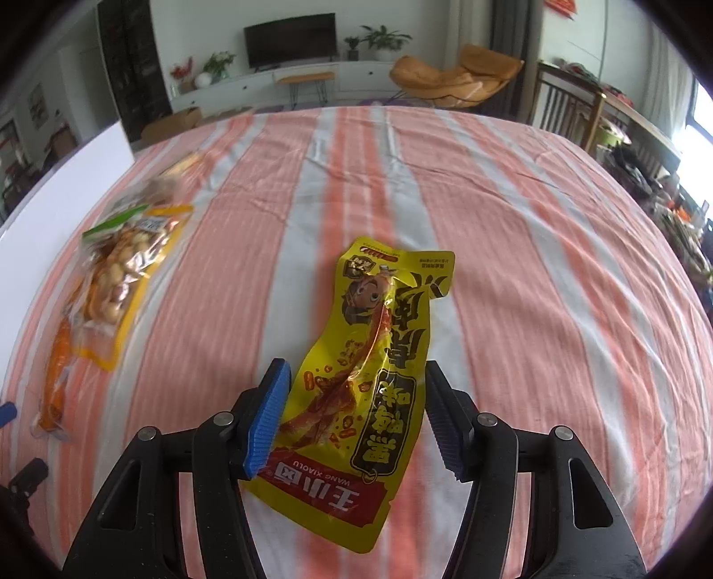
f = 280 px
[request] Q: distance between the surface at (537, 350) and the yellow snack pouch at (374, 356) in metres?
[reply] 0.094 m.
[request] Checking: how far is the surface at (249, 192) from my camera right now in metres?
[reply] 0.230 m.
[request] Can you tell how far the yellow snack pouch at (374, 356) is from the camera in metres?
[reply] 0.119 m.
